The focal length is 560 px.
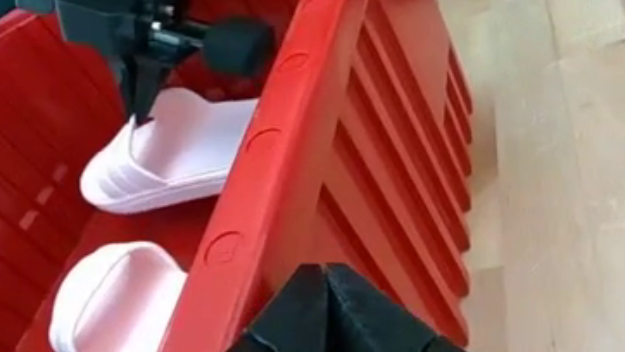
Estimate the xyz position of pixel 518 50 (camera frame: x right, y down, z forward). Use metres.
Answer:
(0.163, -0.099, 0.459)

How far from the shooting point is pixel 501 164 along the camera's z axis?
38.3 cm

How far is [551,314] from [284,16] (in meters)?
0.29

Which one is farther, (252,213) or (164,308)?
(164,308)

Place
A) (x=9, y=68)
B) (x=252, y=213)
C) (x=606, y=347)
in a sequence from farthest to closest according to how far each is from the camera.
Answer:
(x=9, y=68)
(x=606, y=347)
(x=252, y=213)

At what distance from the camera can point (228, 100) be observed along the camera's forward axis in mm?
517

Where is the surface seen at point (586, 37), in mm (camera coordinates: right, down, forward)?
(200, -102, 428)

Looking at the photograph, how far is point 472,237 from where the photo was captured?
0.35 metres

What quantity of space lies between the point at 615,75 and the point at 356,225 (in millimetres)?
273

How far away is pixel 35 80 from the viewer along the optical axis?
53.7 centimetres

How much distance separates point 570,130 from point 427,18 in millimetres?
117

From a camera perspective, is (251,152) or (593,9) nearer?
(251,152)

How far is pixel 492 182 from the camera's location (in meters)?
0.38

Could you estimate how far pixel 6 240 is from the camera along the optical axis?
1.619 feet

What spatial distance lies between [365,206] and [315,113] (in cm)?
8.0

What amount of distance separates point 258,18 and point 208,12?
0.139 ft

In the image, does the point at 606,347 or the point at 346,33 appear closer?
the point at 346,33

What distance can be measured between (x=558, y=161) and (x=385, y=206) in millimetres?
176

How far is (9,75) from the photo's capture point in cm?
52.5

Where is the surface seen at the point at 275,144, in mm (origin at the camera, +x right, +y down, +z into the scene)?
(-9, -8, 135)

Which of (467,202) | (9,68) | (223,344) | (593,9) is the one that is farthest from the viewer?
(9,68)

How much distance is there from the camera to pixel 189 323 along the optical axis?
10.4cm

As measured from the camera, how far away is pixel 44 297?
51.4cm
